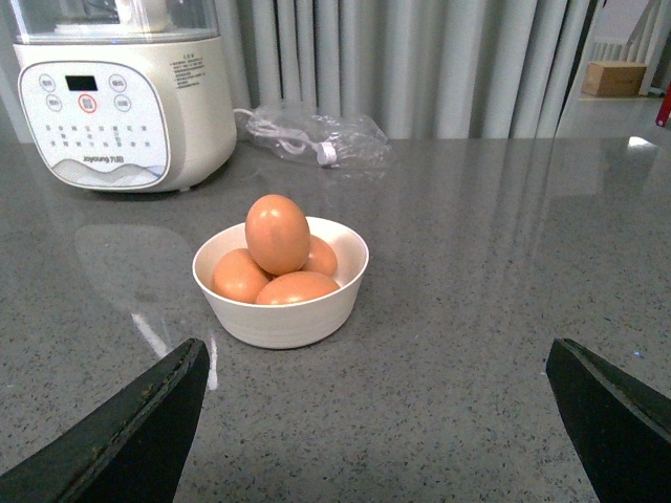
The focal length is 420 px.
<question>Robot self-check: advance 20cm in gripper direction; still short of the bowl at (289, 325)? Return a boolean.</question>
<answer>false</answer>
<question>Is the bowl leftwards compared to the claw? Return a boolean.</question>
<answer>true</answer>
